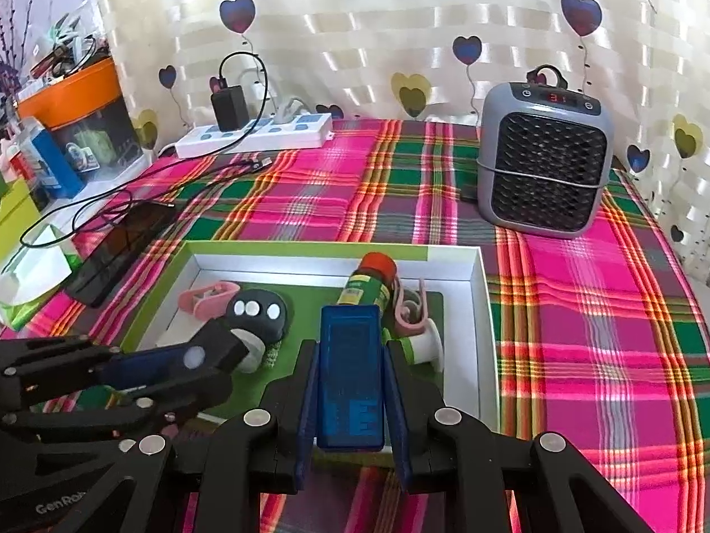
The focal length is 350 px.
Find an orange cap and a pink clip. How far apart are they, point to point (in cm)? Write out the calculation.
Orange cap: pixel (373, 260), depth ≈ 24.0 cm
Pink clip: pixel (207, 303), depth ≈ 22.4 cm
Offset in the image plane ≈ 11.8 cm
Depth offset = 24.0 - 22.4 = 1.6 cm
Straight-line distance = sqrt(offset in the image plane^2 + depth offset^2) = sqrt(11.8^2 + 1.6^2) = 11.9 cm
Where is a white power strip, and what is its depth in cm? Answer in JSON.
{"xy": [307, 130], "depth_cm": 44.4}
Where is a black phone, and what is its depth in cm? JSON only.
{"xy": [147, 220], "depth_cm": 35.6}
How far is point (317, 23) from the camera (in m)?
0.412
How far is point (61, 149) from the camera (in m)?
0.452
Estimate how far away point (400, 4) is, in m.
0.372
